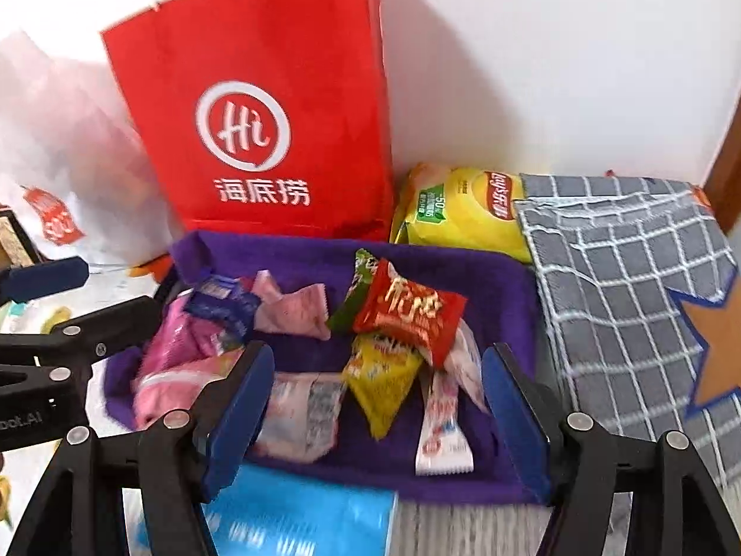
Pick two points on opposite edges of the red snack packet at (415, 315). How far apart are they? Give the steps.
Actual size ≈ 6.8 cm
Edges: (367, 294), (454, 333)
Size in the image = √((454 - 367)² + (333 - 294)²) = 95 px
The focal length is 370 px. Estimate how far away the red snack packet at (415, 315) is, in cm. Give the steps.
Distance from the camera = focal length × actual size / size in the image = 370 × 6.8 / 95 = 26.5 cm
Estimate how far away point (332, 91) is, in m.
0.232
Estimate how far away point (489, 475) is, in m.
0.196
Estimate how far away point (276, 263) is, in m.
0.354
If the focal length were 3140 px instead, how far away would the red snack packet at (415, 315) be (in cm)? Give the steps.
Distance from the camera = focal length × actual size / size in the image = 3140 × 6.8 / 95 = 224.8 cm
